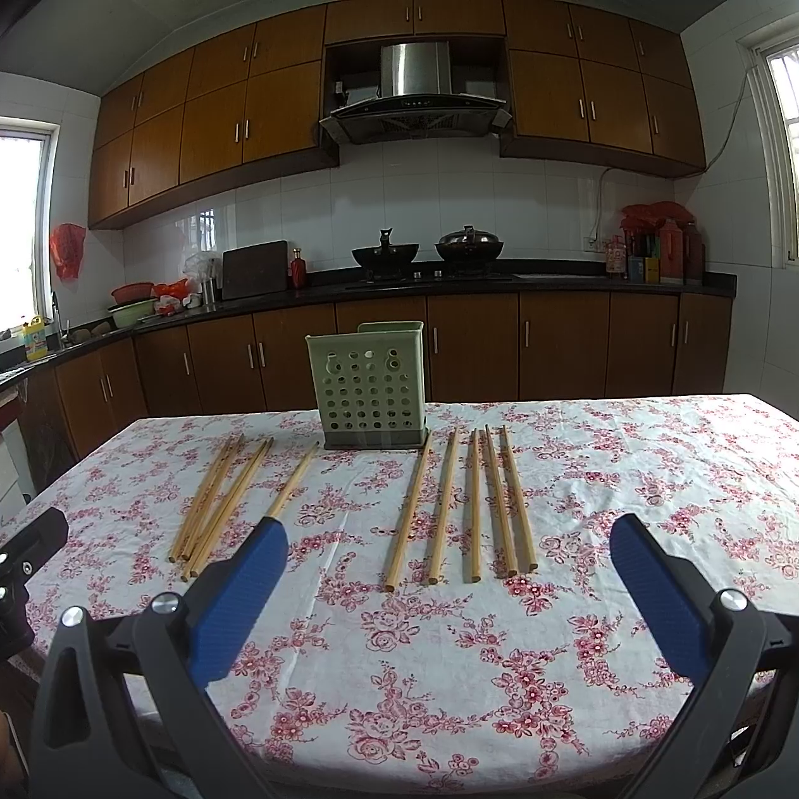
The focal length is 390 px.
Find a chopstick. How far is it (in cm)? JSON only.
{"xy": [422, 460], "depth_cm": 42.3}
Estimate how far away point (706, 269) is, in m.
1.726
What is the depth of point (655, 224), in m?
1.700
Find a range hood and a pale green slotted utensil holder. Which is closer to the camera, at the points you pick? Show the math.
Range hood: pixel (419, 104), depth ≈ 130.9 cm
Pale green slotted utensil holder: pixel (369, 375), depth ≈ 43.1 cm
Comparison: 43.1 < 130.9
Answer: pale green slotted utensil holder
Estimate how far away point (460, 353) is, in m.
1.608
